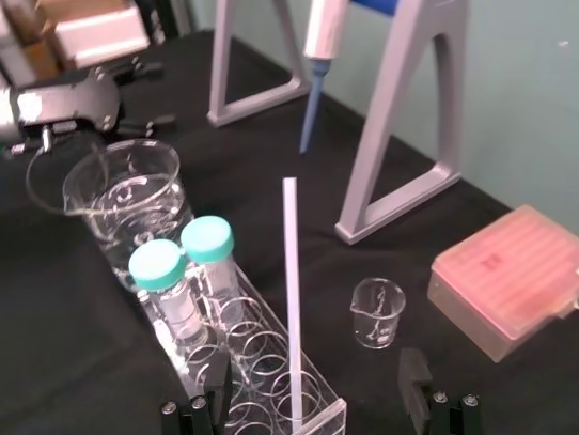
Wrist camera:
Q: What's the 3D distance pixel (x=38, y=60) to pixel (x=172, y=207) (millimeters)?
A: Estimated: 2053 millimetres.
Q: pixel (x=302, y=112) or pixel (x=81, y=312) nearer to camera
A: Pixel (x=81, y=312), I think.
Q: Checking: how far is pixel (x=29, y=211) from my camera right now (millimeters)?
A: 495 millimetres from the camera.
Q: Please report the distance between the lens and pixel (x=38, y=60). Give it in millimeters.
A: Estimated at 1945 millimetres.
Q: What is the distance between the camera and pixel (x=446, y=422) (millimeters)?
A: I'd estimate 143 millimetres.
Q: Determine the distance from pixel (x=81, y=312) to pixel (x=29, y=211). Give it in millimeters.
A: I'd say 183 millimetres.
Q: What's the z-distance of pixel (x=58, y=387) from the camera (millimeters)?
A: Pixel (x=58, y=387) sits about 341 millimetres away.
